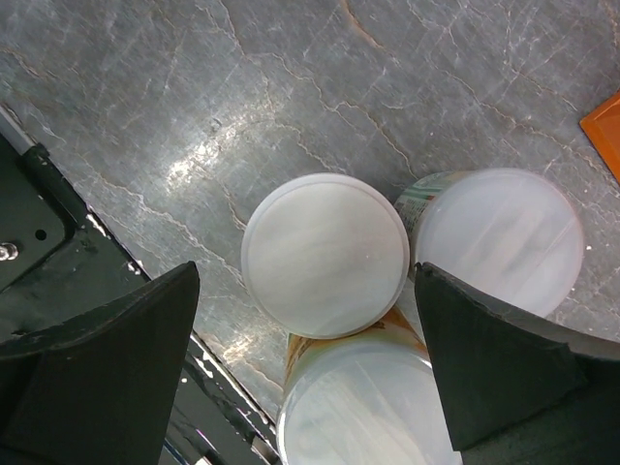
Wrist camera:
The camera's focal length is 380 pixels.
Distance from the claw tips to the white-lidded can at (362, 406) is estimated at 5.3 cm.
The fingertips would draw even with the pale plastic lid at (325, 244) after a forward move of 0.6 cm.
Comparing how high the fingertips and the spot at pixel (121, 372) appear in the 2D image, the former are higher.
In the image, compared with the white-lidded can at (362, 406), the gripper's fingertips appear higher.
